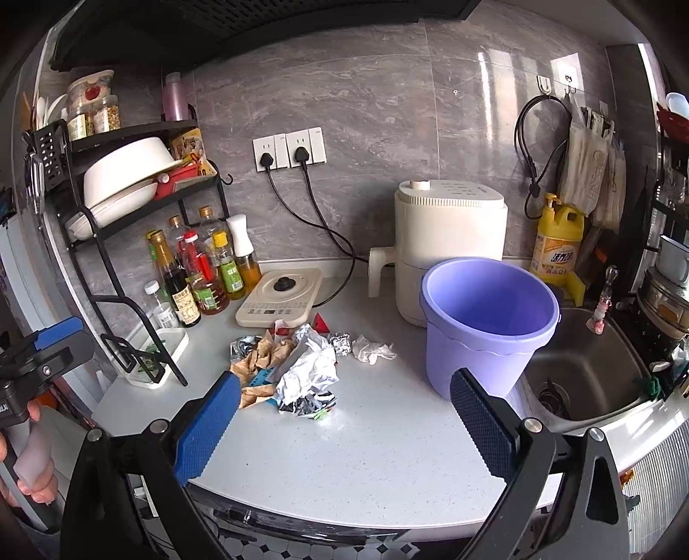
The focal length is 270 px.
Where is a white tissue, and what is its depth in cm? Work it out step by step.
Location: (367, 350)
Edge pixels: (352, 344), (390, 359)
Size in the image = sqrt((390 - 352)^2 + (359 - 344)^2) = 41 px
Physical size ≈ 7.2 cm
Depth = focal length * physical size / size in the image = 270 * 7.2 / 41 = 47.4 cm
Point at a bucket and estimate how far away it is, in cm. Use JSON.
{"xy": [489, 313], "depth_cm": 40.6}
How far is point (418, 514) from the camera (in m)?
0.223
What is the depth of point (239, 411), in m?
0.378
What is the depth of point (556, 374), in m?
0.503
